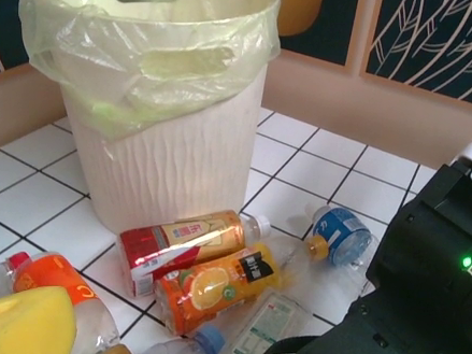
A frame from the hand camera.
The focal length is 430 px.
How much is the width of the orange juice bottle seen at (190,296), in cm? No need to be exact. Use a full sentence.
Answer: The width of the orange juice bottle seen at (190,296) is 5 centimeters.
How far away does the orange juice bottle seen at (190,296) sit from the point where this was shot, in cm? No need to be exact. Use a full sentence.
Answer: Relative to the camera, the orange juice bottle seen at (190,296) sits at a depth of 43 centimeters.
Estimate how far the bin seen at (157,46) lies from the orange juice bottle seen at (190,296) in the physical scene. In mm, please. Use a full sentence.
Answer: The orange juice bottle seen at (190,296) and the bin seen at (157,46) are 244 millimeters apart.
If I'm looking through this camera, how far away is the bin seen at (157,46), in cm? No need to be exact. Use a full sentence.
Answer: The bin seen at (157,46) has a depth from the camera of 38 centimeters.
